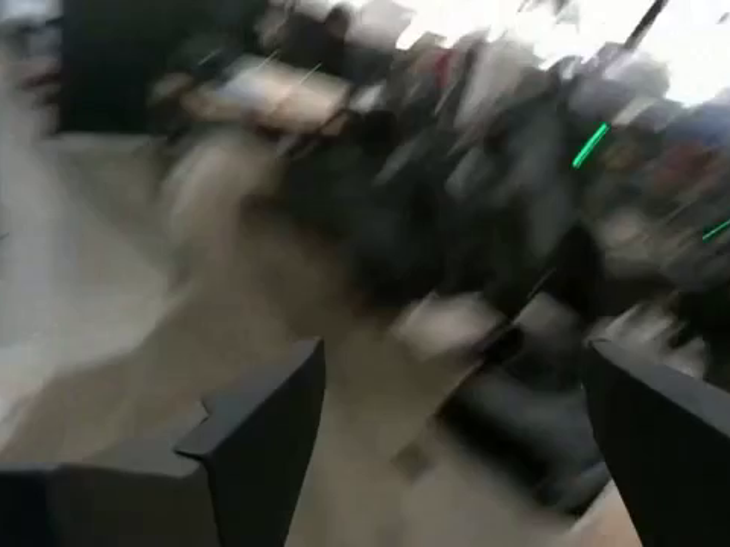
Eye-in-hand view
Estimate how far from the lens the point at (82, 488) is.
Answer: 1.6 inches
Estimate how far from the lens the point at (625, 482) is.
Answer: 3.3 inches
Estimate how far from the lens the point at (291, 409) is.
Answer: 3.4 inches
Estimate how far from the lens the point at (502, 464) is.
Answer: 13.1 inches
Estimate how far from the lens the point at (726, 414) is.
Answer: 2.6 inches
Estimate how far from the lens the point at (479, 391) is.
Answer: 15.1 inches
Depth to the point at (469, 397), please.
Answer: 14.9 inches
